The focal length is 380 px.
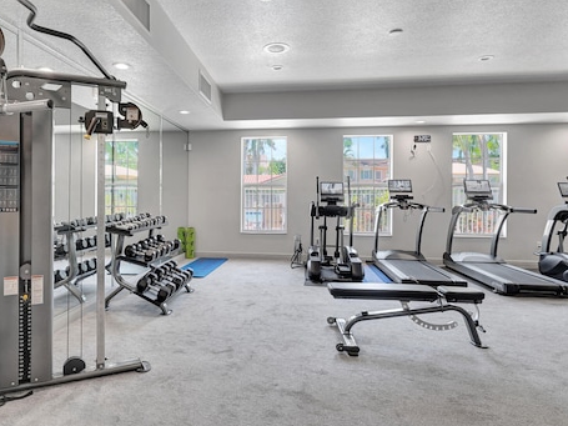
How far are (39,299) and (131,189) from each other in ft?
13.8

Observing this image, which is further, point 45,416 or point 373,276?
point 373,276

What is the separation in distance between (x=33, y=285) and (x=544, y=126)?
7991mm

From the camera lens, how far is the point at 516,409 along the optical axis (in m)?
2.32

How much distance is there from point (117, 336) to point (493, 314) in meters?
3.70

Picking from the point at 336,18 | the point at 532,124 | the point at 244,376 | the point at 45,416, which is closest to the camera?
the point at 45,416

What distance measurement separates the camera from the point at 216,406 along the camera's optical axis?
214cm

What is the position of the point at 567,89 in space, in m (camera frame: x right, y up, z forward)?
(4.22, 1.87, 6.17)

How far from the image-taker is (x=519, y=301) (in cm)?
475

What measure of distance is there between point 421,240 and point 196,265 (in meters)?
4.04

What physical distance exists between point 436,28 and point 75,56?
3.65 m

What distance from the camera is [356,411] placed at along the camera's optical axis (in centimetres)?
218

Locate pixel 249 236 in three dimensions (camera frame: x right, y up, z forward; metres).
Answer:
(-0.72, -0.46, 7.44)

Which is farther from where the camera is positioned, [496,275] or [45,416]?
[496,275]

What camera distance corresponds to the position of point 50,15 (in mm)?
2583

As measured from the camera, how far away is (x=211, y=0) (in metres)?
3.28

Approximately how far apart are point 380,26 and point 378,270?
12.2 ft

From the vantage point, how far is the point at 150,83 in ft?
13.8

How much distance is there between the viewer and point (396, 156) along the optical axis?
7274mm

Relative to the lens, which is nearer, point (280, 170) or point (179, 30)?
point (179, 30)

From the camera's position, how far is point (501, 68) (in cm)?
550

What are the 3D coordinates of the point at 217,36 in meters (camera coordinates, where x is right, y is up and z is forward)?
(-0.74, 1.95, 4.08)

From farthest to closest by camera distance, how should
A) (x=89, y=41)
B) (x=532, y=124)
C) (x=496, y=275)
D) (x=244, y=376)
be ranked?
(x=532, y=124) → (x=496, y=275) → (x=89, y=41) → (x=244, y=376)
